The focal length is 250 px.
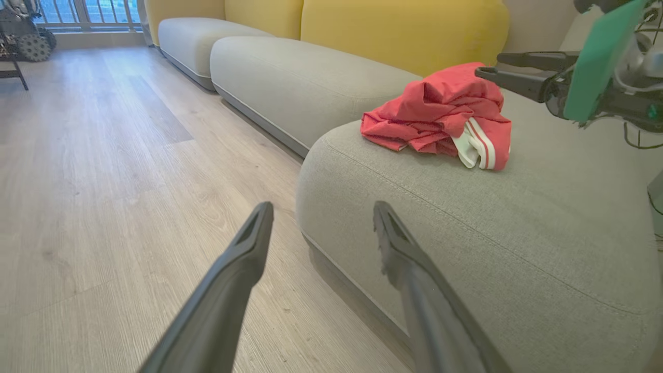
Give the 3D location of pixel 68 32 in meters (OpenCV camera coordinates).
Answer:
(-2.538, -1.420, 2.312)

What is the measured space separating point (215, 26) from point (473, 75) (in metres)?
1.798

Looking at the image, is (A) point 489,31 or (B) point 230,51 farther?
(B) point 230,51

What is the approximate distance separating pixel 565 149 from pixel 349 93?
0.535m

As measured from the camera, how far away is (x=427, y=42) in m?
1.047

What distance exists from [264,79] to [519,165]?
3.085ft

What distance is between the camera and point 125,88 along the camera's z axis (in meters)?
1.536

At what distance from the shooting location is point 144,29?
265.7 centimetres

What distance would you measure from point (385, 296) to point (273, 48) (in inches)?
44.36

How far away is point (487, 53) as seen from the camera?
1000 mm

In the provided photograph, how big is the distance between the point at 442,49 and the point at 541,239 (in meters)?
0.950

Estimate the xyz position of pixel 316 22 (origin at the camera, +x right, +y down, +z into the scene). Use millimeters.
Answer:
(-75, -945, 1519)

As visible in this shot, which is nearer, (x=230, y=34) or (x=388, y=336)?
(x=388, y=336)

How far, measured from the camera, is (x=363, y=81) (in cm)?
83.4

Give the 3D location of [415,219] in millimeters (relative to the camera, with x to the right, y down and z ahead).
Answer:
(121, 59, 356)

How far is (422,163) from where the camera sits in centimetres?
40.0

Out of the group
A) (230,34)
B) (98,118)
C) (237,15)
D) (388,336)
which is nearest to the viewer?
(388,336)

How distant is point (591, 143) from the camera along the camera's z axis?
1.836 feet

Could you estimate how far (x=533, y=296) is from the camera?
27.8 centimetres

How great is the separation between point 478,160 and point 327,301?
428 millimetres

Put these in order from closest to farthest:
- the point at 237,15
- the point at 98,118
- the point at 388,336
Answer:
the point at 388,336 → the point at 98,118 → the point at 237,15

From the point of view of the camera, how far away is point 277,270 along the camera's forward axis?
62.0cm
